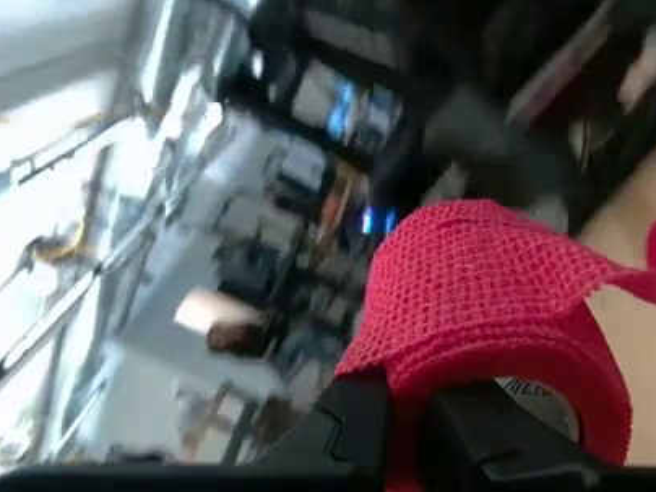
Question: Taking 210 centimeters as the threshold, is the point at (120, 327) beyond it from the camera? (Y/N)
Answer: Y.

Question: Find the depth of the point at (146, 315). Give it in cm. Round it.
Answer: 480 centimeters.

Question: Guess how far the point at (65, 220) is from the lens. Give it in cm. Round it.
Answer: 430 centimeters.

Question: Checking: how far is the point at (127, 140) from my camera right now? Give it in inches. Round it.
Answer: 183 inches.

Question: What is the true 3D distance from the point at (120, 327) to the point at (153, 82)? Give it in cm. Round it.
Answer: 215 centimeters.

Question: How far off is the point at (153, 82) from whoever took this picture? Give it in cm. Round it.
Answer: 459 centimeters.

